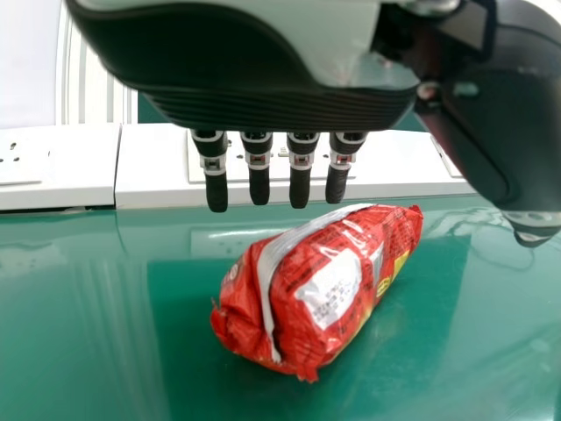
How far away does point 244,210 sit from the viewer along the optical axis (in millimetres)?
366

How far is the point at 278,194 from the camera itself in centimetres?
39.0

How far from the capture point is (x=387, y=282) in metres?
0.183

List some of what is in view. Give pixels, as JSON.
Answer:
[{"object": "white socket strip", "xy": [52, 167]}]

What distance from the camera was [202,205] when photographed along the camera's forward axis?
0.373 m

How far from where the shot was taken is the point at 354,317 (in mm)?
123

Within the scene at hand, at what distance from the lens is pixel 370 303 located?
0.481 ft
